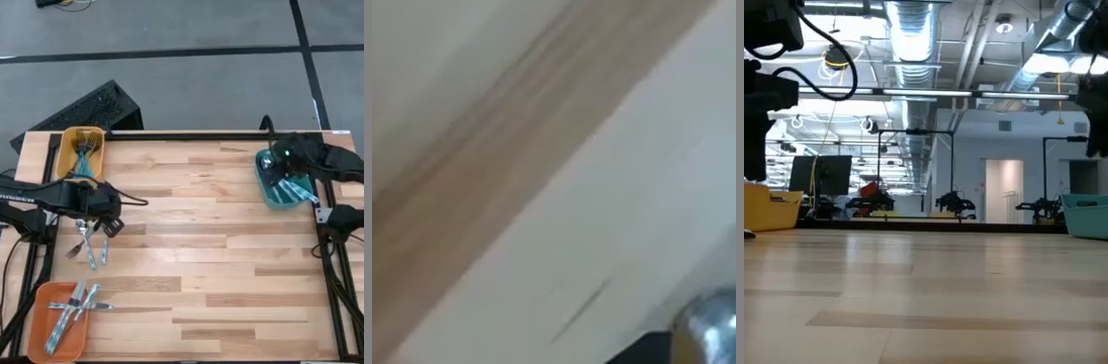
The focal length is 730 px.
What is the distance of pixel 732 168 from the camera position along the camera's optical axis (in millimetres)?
184

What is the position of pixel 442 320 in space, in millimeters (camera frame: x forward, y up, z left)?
(205, -37, 29)

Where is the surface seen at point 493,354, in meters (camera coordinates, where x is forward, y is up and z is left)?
(0.199, -0.046, 0.015)

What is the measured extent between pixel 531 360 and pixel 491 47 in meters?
0.09

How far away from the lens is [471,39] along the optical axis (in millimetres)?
212

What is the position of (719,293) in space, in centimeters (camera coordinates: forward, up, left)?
(18.1, -2.8, -4.2)

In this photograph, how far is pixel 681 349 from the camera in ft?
0.60

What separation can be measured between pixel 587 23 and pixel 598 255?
0.205 feet

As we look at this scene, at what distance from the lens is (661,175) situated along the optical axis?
0.19 m

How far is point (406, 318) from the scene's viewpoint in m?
0.21

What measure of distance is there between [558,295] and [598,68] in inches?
2.42

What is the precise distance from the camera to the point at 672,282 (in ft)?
0.61

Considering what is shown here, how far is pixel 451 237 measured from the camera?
207 millimetres

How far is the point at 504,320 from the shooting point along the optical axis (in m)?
0.20

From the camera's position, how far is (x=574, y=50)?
0.662ft

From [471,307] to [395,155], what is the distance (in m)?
0.05
